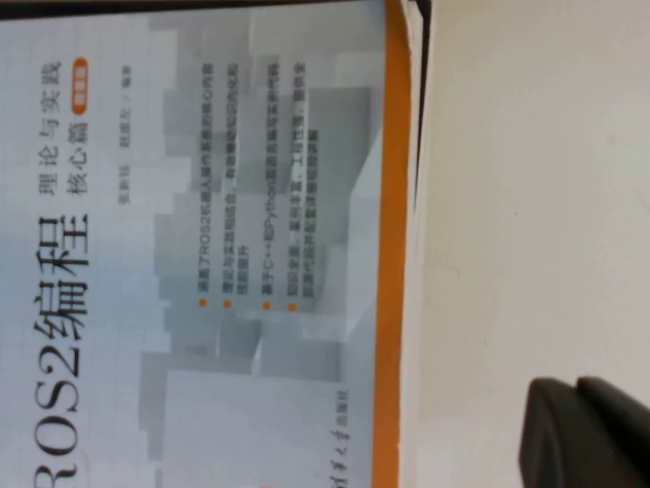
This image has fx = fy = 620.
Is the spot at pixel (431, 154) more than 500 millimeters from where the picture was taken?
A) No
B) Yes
A) No
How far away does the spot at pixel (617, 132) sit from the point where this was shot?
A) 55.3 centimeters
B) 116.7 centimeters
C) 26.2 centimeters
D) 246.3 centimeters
C) 26.2 centimeters
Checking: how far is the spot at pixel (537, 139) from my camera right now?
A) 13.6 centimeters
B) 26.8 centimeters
B) 26.8 centimeters
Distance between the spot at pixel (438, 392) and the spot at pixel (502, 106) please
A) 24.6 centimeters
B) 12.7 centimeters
B) 12.7 centimeters
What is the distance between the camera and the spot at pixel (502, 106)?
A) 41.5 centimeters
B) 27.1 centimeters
B) 27.1 centimeters
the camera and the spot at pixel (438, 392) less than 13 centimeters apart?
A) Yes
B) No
B) No
